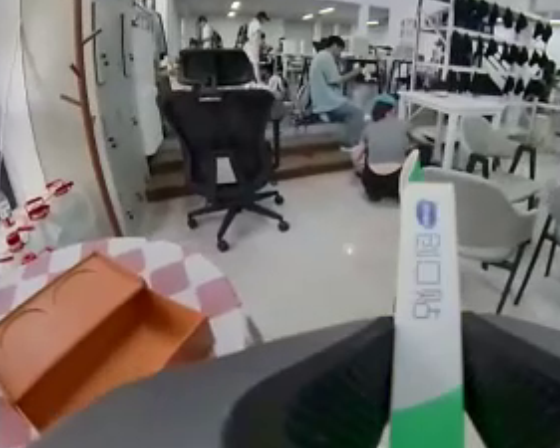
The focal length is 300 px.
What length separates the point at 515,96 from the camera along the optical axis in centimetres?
270.7

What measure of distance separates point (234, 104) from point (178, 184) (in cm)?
129.9

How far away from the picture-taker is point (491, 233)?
29.46 inches

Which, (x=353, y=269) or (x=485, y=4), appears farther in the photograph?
(x=485, y=4)

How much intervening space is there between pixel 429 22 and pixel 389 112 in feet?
5.32

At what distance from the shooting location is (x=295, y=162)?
8.870ft

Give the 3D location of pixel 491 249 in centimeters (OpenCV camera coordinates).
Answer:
(71.5, 11.9, 87.8)

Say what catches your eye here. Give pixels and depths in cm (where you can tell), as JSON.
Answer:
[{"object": "package", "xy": [427, 325], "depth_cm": 9.2}, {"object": "container", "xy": [72, 333]}]

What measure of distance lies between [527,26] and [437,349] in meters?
4.20

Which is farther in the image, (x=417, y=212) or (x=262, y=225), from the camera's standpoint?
(x=262, y=225)

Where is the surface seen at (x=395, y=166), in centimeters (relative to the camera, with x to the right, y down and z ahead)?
(74.9, -38.1, 188.2)

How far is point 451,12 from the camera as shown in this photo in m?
2.10

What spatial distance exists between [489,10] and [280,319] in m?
3.41

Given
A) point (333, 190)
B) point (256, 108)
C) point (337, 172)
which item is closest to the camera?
point (256, 108)

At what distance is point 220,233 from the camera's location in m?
1.87

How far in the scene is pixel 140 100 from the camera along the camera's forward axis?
2392 millimetres

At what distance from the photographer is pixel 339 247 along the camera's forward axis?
177.4 cm

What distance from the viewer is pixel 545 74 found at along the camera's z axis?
8.366 ft
